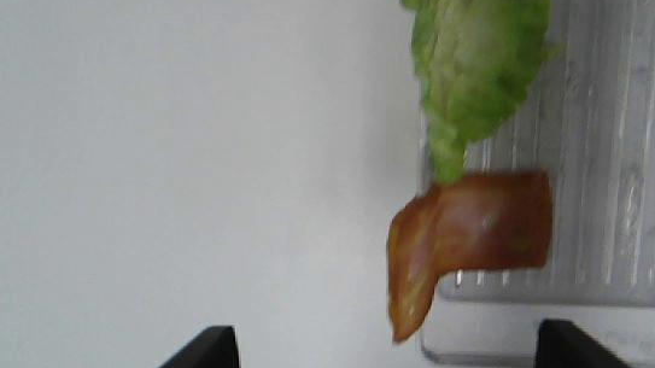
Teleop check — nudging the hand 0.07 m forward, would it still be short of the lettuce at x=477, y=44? Yes.
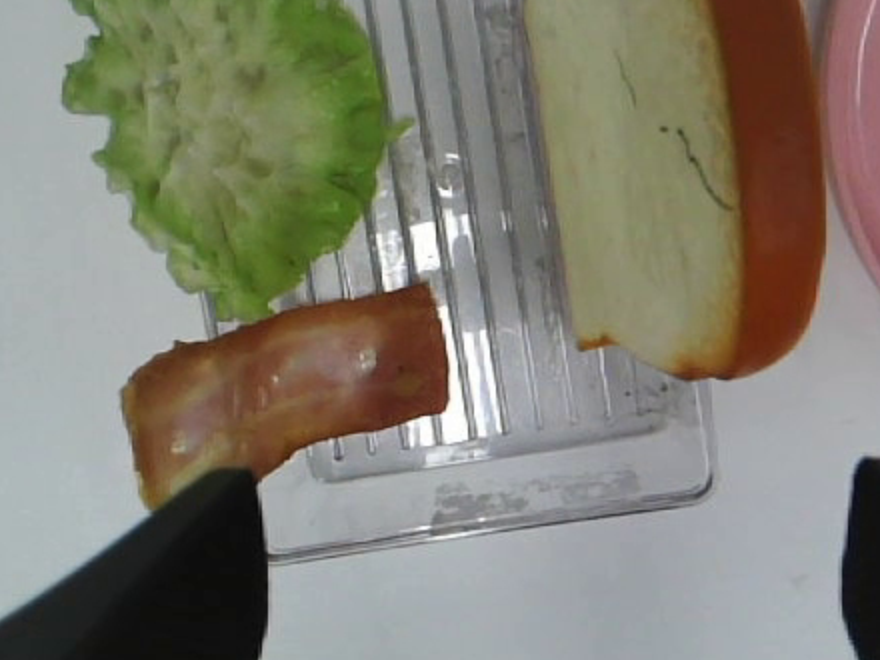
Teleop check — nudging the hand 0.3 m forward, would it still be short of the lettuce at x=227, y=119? No.
